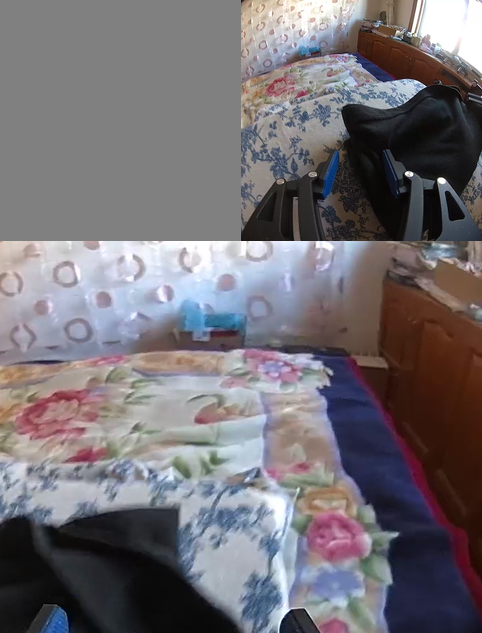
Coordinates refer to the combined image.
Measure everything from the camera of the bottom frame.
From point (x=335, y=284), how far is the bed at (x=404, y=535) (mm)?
1528 millimeters.

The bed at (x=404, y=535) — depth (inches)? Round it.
23 inches.

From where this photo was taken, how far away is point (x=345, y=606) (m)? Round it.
0.48 meters.

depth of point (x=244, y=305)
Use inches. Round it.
73 inches.

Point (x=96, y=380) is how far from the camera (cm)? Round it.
112 centimeters.

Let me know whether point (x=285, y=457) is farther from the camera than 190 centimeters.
No.

